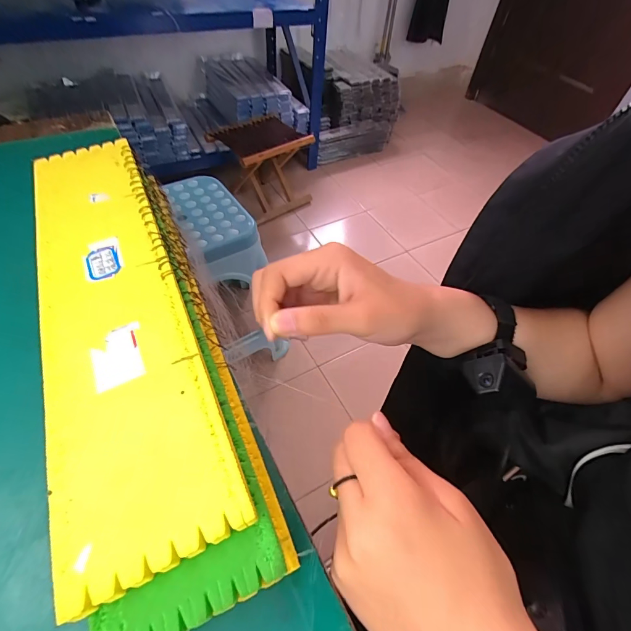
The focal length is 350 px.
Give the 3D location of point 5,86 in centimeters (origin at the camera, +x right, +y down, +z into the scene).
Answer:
(-119.6, -88.4, 136.9)

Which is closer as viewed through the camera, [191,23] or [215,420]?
[215,420]

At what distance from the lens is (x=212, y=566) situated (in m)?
0.15

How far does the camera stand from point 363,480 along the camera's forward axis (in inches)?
7.11

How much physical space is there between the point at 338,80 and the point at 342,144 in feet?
1.01

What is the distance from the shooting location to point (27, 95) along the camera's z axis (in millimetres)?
1412

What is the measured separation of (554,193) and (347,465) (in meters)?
0.21

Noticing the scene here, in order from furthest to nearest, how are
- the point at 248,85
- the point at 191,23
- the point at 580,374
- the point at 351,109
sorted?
the point at 351,109, the point at 248,85, the point at 191,23, the point at 580,374

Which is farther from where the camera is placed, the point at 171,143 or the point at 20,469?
the point at 171,143

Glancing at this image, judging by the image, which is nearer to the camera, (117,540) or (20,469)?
(117,540)

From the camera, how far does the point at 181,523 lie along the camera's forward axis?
0.498 ft

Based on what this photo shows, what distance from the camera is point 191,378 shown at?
0.625 ft

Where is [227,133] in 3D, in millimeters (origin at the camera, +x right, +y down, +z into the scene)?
(-357, -737, 1437)

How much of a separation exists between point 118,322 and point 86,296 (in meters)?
0.03

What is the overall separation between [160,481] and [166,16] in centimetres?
141.8

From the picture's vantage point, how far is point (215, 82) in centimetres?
160.5

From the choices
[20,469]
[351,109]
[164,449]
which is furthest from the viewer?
[351,109]

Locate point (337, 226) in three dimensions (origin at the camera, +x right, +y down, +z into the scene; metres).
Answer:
(0.105, -0.426, 1.691)

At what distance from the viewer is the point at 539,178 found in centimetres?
23.5

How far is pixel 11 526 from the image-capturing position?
7.46 inches

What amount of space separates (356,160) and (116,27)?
4.188ft

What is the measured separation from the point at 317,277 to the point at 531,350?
0.689ft

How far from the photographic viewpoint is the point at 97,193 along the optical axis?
0.28 m
